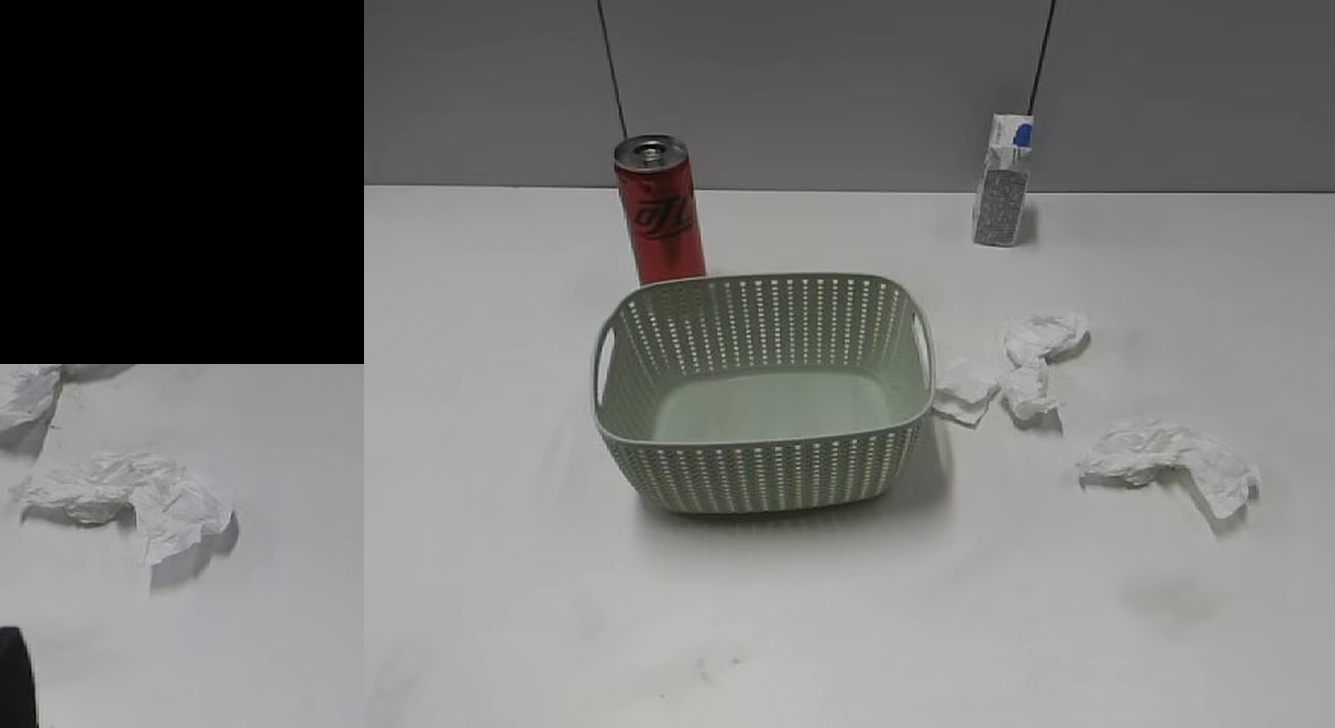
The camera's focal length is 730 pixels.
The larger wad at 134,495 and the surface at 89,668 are 97 millimeters apart.
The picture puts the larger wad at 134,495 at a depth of 397 millimeters.
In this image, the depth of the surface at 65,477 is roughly 422 millimeters.
